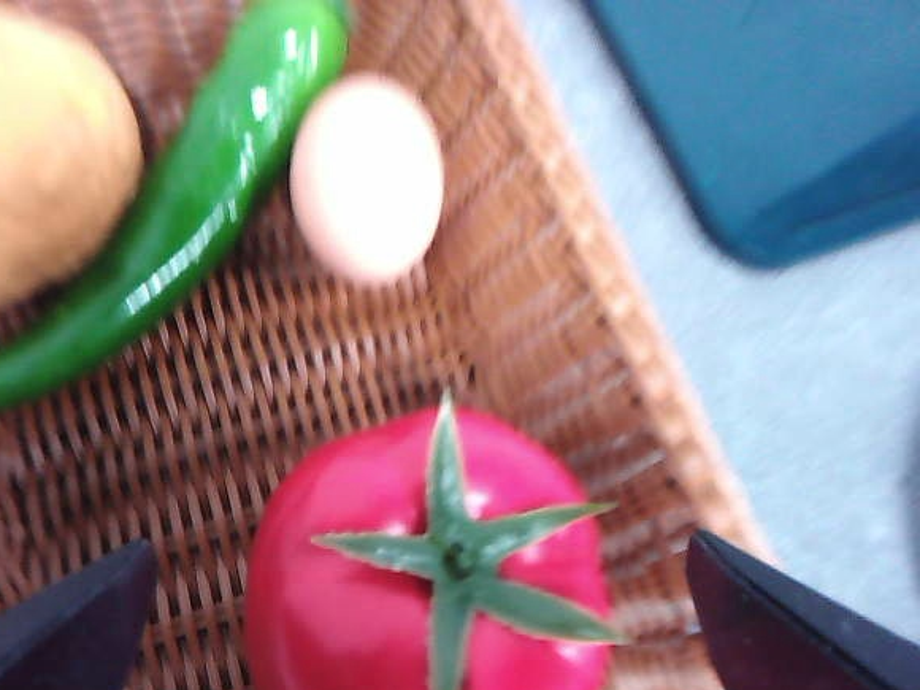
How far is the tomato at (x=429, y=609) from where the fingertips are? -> 0.013 m
